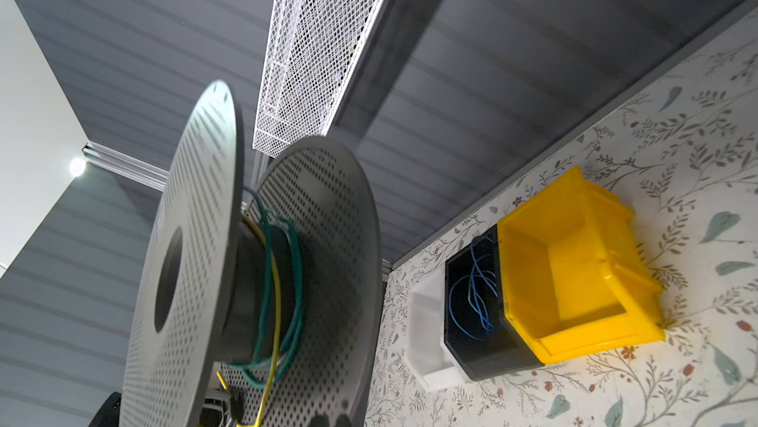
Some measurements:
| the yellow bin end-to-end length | 18 cm |
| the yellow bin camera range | 39 cm |
